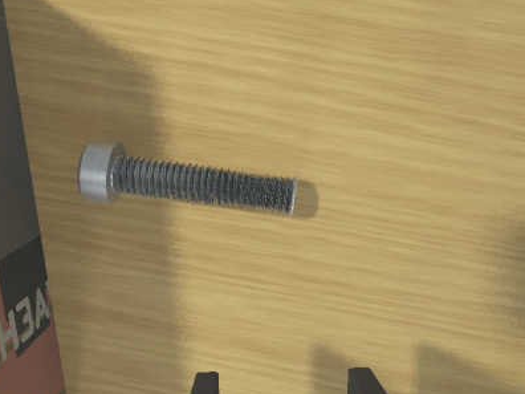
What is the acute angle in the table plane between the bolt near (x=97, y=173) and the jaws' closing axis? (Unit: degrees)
8
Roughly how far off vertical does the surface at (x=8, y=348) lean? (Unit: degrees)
0
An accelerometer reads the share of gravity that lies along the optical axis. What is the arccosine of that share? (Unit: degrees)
12
